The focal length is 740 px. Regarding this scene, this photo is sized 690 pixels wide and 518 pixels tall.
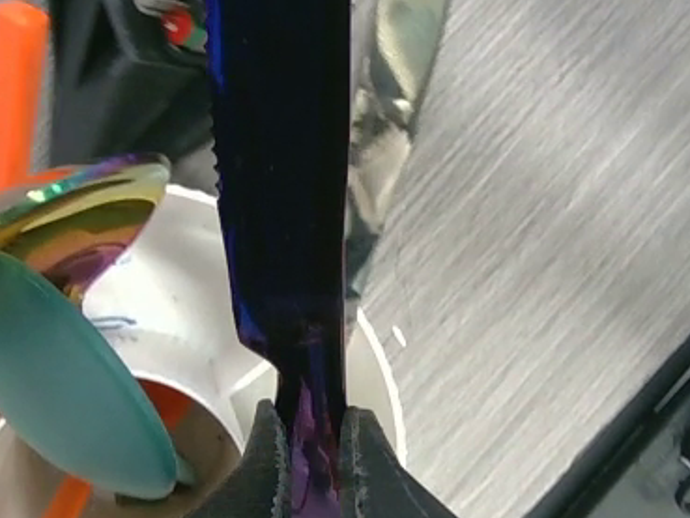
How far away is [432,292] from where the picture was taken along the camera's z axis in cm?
29.9

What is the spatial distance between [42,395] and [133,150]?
0.406 feet

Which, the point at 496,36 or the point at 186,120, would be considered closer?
the point at 186,120

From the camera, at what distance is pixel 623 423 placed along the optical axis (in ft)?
1.052

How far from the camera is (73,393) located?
132 mm

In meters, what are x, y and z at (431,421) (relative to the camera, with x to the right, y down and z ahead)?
(0.035, 0.067, 0.297)

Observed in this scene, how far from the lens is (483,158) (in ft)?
0.999

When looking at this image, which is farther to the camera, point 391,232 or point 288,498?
point 391,232

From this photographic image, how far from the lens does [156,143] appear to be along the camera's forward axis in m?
0.244

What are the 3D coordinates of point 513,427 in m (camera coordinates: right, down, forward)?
(0.071, 0.071, 0.306)

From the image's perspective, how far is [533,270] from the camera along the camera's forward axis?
0.309m

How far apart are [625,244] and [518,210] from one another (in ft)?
0.170

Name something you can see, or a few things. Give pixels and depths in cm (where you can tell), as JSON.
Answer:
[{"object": "gold iridescent spoon", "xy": [23, 245]}, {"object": "dark blue knife", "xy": [275, 161]}, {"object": "white divided cup", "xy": [210, 371], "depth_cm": 24.9}, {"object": "teal spoon", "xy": [60, 376], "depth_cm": 13.0}]

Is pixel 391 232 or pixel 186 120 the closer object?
pixel 186 120

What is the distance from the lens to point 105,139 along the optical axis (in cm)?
22.8

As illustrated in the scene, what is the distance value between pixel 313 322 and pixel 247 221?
0.084ft

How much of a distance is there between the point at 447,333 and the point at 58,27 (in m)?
0.178

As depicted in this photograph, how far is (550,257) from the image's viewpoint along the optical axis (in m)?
0.310
